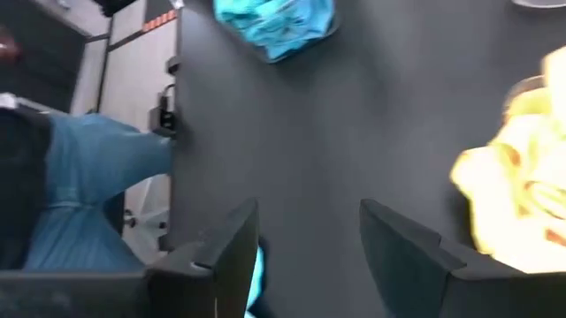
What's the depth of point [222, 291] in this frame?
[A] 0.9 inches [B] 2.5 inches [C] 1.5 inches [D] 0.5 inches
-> [B]
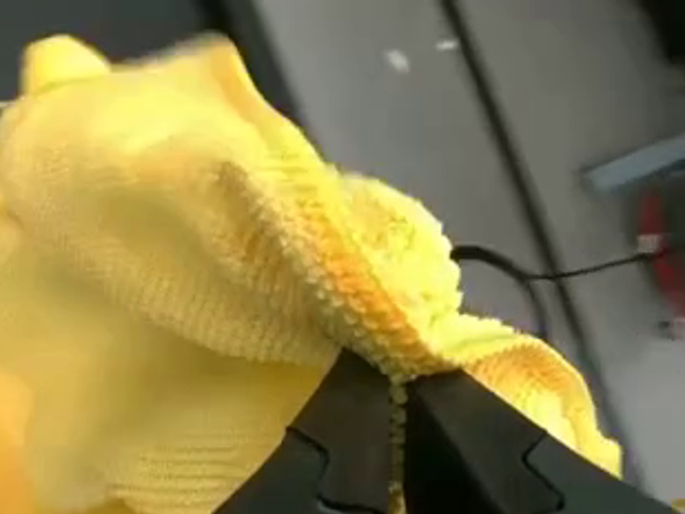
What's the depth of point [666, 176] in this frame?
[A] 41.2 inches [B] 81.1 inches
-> [B]
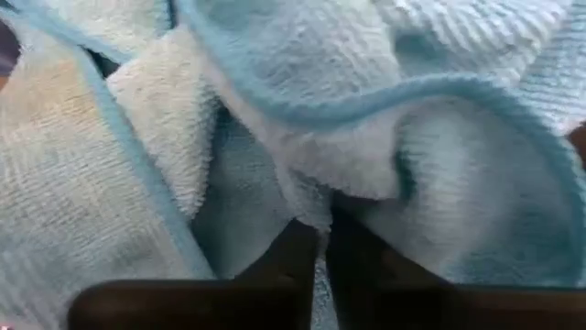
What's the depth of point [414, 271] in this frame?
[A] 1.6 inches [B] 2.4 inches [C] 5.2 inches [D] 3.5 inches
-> [B]
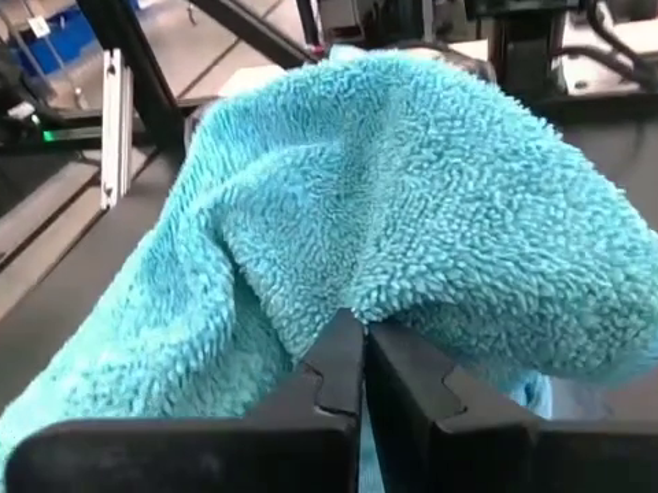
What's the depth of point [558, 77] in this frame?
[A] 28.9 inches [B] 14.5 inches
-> [B]
